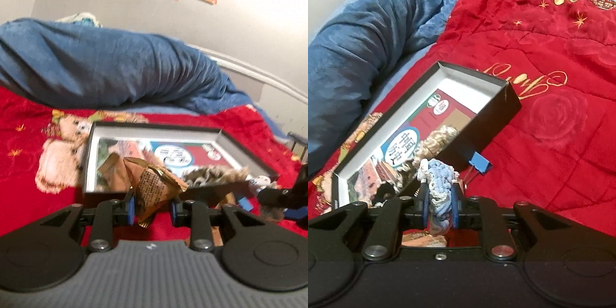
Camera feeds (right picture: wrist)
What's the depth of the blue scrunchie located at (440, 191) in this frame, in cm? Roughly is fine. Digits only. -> 13
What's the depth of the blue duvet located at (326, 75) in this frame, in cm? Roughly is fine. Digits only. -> 47
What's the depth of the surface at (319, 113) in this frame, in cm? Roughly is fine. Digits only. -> 49
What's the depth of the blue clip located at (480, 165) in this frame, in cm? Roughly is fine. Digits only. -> 24
